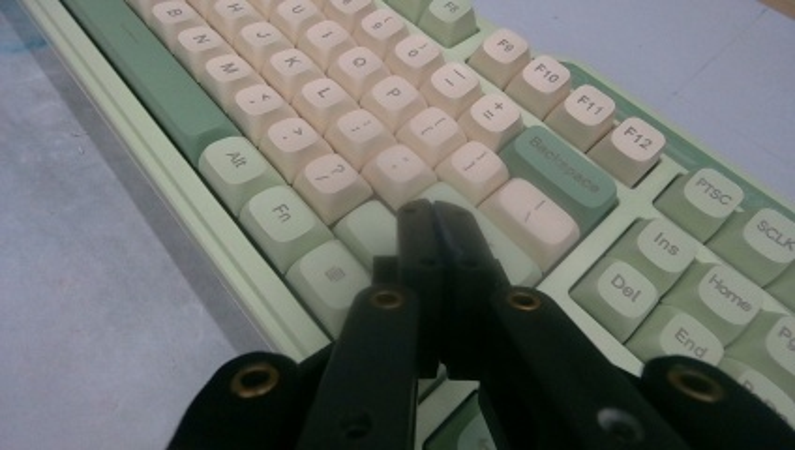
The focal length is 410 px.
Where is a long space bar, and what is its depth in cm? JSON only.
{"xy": [194, 122], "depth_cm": 12.5}
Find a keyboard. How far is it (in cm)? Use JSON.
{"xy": [304, 113], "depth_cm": 13.5}
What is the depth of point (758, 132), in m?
0.205
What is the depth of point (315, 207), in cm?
11.7
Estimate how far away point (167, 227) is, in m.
0.136
